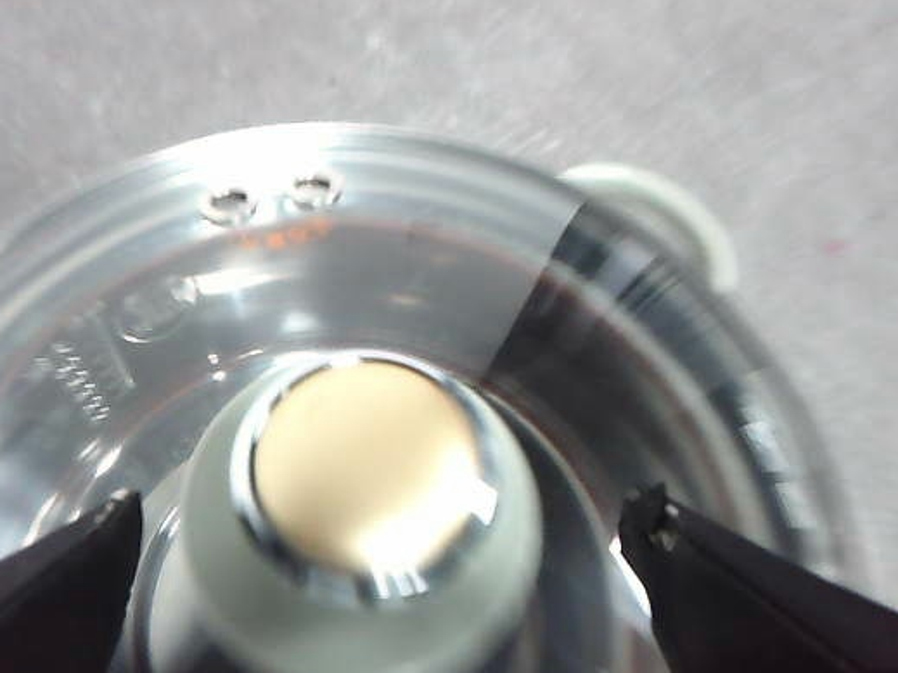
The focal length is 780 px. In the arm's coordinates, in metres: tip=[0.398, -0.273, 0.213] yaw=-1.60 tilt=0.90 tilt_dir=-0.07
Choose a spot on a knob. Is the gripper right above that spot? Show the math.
Knob: pixel (369, 519)
Where the gripper would land: (385, 519)
Error right in the image ≈ -0.003 m
Error up in the image ≈ 0.000 m
Image right, in the arm's axes = (cos(yaw), sin(yaw)) = (cos(-1.60), sin(-1.60)) = (-0.029, -1.000)
Image up, in the arm's axes = (-sin(yaw), cos(yaw)) = (1.000, -0.029)
Move = error right × image right + error up × image up = -0.003 × (-0.029, -1.000) + 0.000 × (1.000, -0.029) = (0.000, 0.003) m
Target = tip + move = (0.398, -0.273) + (0.000, 0.003) = (0.398, -0.270) m
Distance to move = √(0.000² + 0.003²) = 0.003 m
Lined up (within 0.02 m)? 0.003 < 0.02, so yes
